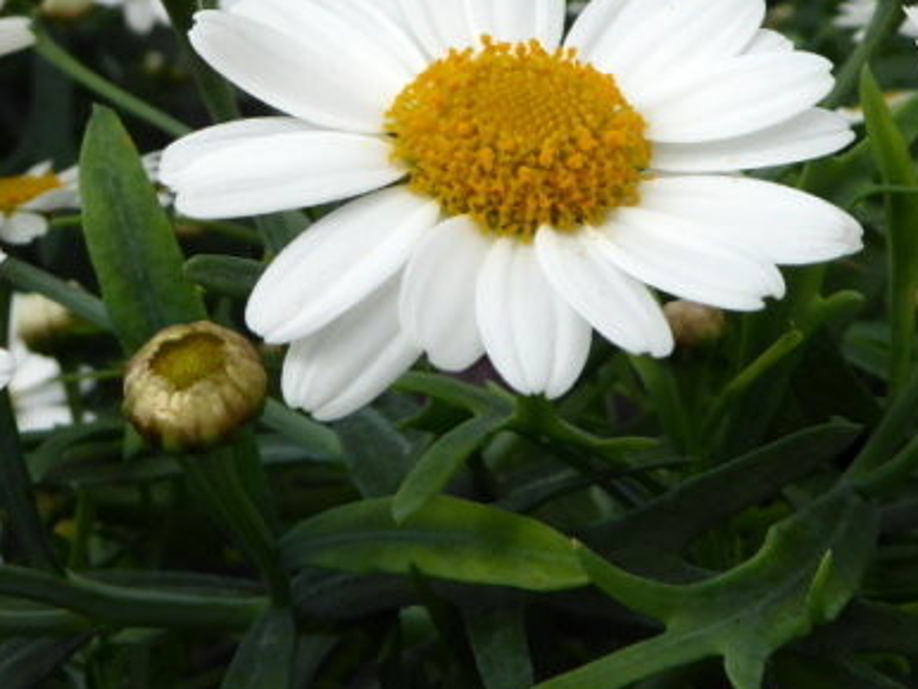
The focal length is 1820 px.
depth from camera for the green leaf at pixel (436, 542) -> 11.2 centimeters.
